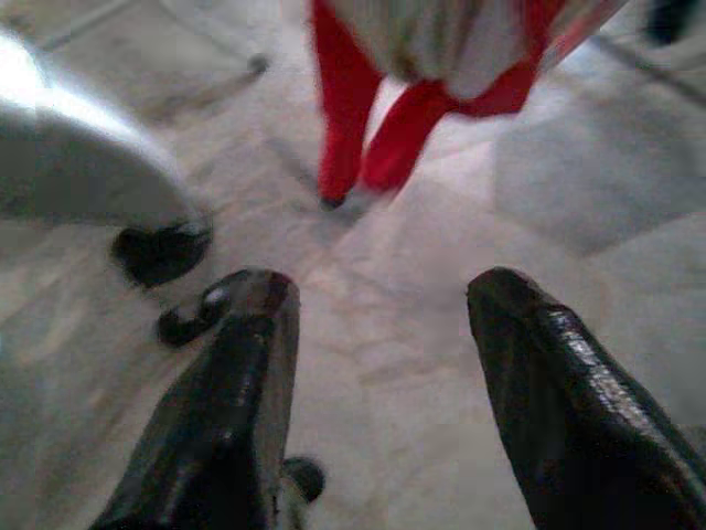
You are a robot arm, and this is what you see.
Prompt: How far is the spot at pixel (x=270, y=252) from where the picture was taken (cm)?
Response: 73.2cm

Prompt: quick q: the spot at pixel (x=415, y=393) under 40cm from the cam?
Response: no

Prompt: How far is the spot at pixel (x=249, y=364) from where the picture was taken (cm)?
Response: 6.2cm

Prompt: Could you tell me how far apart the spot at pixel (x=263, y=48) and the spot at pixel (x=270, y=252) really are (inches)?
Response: 17.6in

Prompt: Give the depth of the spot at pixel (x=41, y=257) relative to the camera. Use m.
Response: 0.752m

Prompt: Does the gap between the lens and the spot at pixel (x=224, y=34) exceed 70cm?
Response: yes

